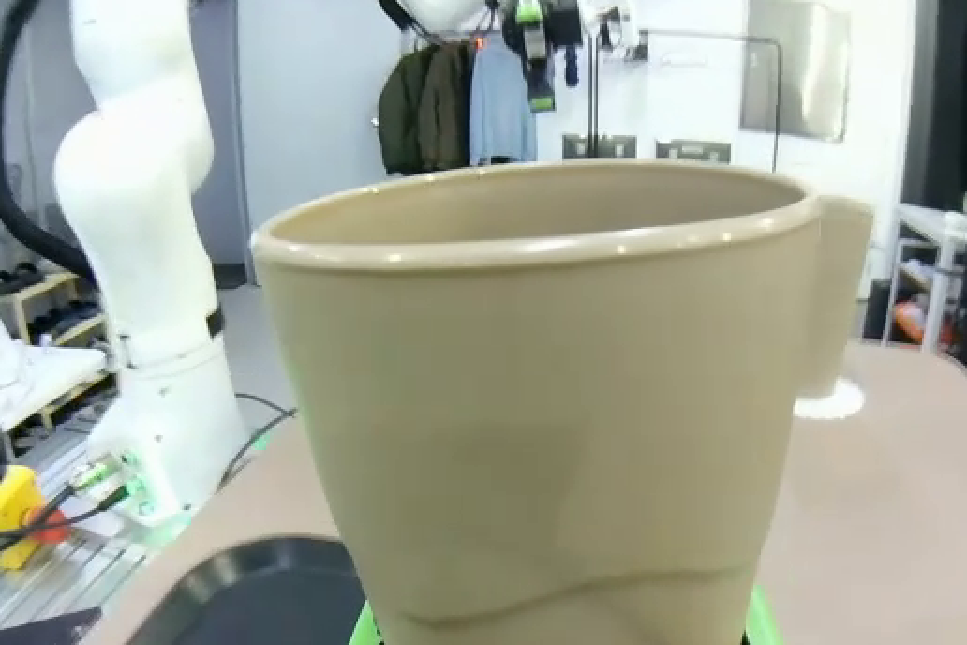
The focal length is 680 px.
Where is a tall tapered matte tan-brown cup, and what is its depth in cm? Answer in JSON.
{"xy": [540, 359], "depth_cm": 6.2}
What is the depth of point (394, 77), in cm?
337.1
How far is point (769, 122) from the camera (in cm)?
346.5
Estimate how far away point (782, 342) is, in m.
0.07
